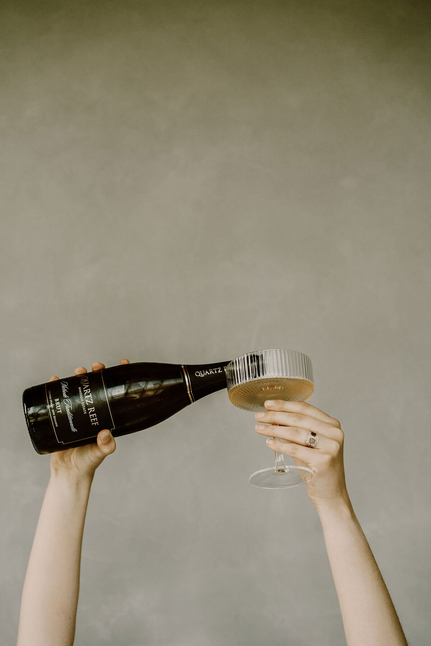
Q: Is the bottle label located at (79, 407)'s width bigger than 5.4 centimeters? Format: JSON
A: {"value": true}
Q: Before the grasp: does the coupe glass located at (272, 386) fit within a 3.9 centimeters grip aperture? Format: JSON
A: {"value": false}
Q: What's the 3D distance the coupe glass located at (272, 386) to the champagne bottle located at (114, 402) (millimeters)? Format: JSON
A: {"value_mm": 234}
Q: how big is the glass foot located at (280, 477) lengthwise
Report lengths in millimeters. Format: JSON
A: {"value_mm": 78}
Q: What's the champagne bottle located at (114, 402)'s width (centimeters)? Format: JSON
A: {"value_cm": 9.2}
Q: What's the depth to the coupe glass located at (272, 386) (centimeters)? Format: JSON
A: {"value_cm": 63.9}
